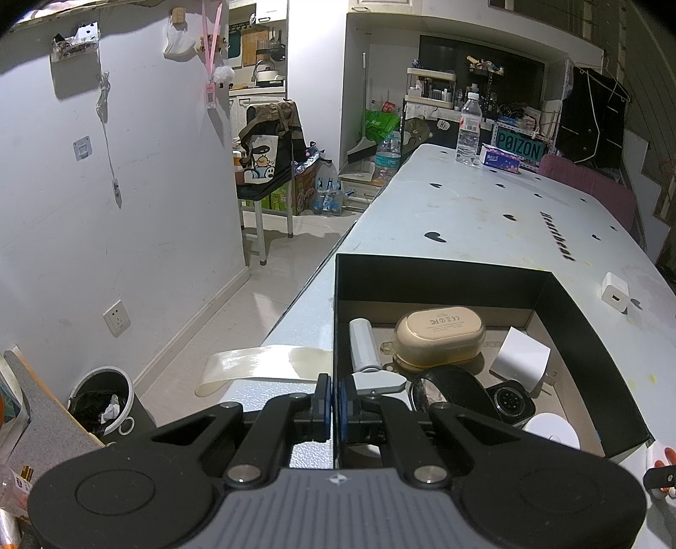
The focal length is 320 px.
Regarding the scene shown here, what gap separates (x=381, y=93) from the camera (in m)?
1.991

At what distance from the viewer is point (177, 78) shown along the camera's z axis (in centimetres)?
70.8

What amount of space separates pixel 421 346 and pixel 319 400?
4.72 inches

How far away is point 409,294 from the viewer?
9.69 inches

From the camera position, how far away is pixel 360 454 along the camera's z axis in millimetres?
155

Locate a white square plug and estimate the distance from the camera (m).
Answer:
(521, 357), 0.208 m

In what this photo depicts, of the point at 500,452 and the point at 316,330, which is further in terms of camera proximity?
the point at 316,330

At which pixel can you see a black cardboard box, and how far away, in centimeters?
(584, 347), 18.5 centimeters

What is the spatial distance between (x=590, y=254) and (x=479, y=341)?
1.410ft

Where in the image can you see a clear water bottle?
[468, 128]

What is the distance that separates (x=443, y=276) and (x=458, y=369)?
7.7 centimetres

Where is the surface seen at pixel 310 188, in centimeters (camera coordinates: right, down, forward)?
(-18.6, -83.9, 208.9)

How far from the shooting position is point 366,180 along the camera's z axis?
81.99 inches

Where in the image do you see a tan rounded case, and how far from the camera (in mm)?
(439, 338), 205 mm

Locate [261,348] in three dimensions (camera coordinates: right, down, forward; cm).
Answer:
(-5.8, 3.0, 23.5)

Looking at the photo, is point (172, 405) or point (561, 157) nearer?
point (172, 405)

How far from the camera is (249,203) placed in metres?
1.704

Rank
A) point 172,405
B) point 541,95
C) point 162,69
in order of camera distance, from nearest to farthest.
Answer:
1. point 162,69
2. point 172,405
3. point 541,95

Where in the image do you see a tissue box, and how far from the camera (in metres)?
[500, 158], 0.781 metres

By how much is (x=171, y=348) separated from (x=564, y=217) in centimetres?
132.1

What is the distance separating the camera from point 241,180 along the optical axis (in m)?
1.292

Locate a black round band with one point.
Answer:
(452, 387)

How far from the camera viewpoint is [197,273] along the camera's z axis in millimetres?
1151
